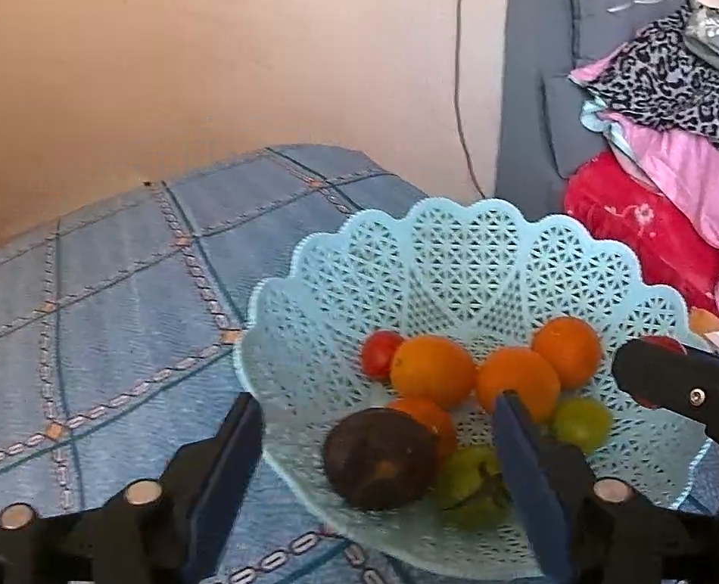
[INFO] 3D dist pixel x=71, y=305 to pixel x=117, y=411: 5 inches
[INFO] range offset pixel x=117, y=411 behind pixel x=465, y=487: 3 inches
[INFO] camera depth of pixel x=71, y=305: 12 inches
